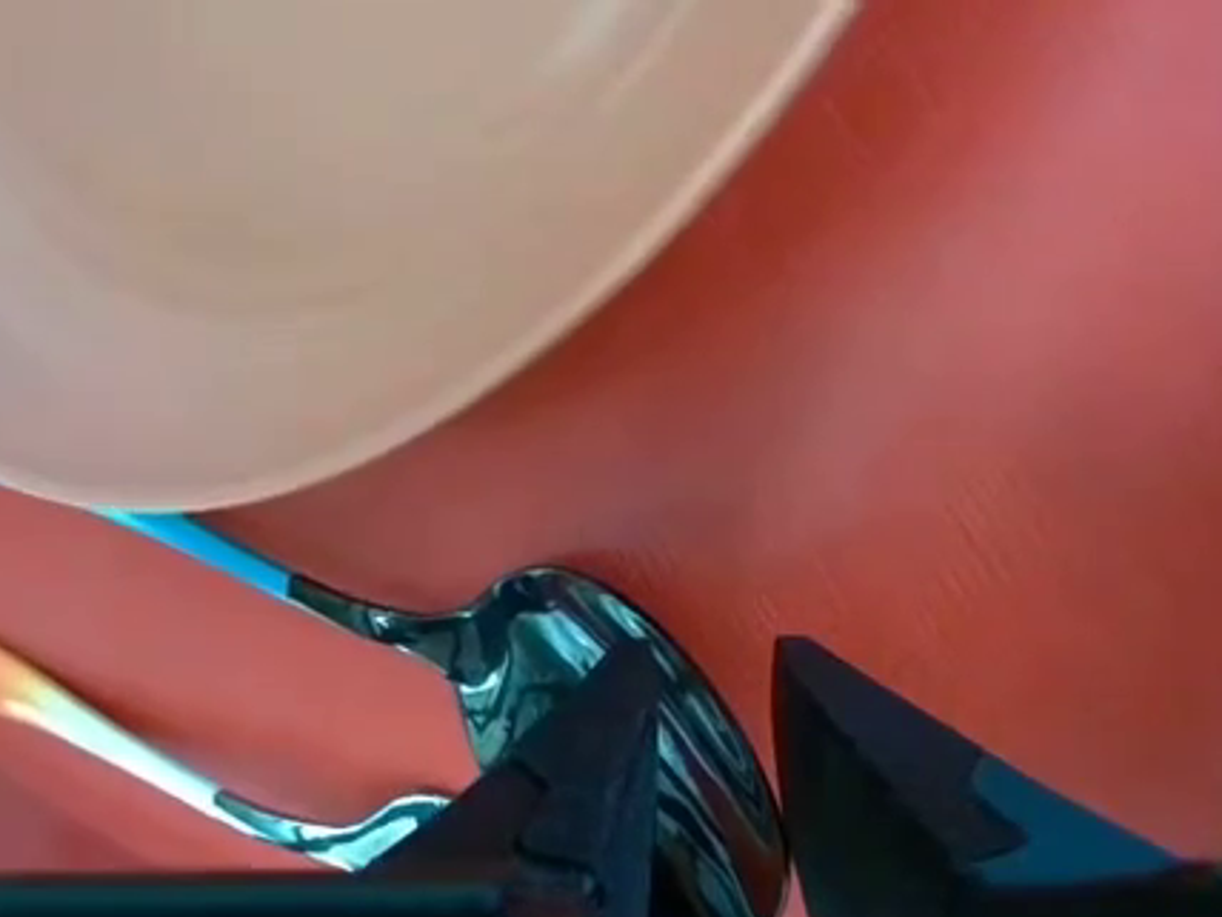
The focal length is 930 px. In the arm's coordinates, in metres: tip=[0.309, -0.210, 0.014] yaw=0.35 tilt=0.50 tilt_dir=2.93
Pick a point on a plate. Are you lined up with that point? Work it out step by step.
Plate: pixel (175, 238)
Where the gripper would land: (775, 636)
Offset right in the image ~ -0.106 m
Offset up in the image ~ 0.061 m
Image right, in the arm's axes = (cos(yaw), sin(yaw)) = (cos(0.35), sin(0.35)) = (0.939, 0.343)
Image up, in the arm's axes = (-sin(yaw), cos(yaw)) = (-0.343, 0.939)
Move = offset right * image right + offset up * image up = -0.106 * (0.939, 0.343) + 0.061 * (-0.343, 0.939) = (-0.120, 0.021) m
Target = tip + move = (0.309, -0.210) + (-0.120, 0.021) = (0.189, -0.189) m
Length of the move = sqrt((-0.120)**2 + 0.021**2) = 0.122 m
Lined up (within 0.02 m)? 0.122 >= 0.02, so no
